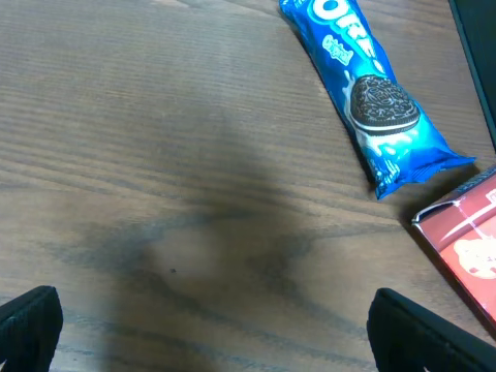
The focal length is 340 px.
**Question:** The blue packet seen at <406, 150> should sit in the middle of the final image. Adding canvas is not allowed, only trimming: which side, left or right?
**Answer:** left

**Question:** Measuring x from the photo's centre, increasing to the right, is the Hello Panda box seen at <479, 226>'s horizontal error positive or negative?
**Answer:** positive

